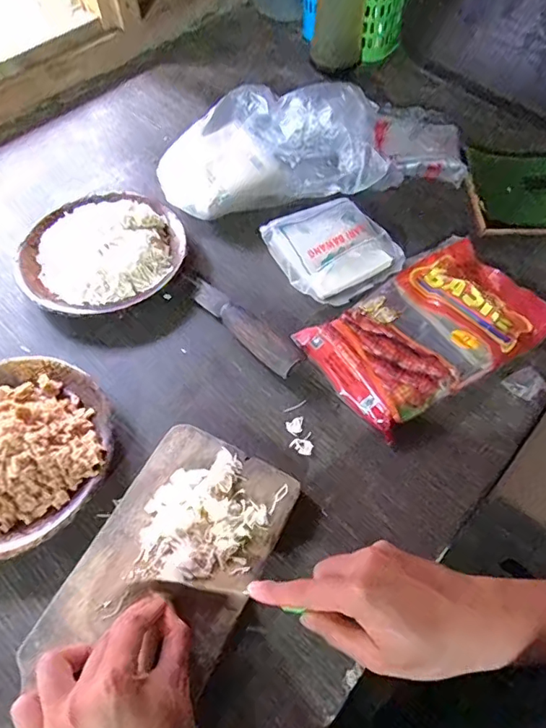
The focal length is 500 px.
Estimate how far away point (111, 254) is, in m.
0.554
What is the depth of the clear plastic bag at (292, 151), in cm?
63.7
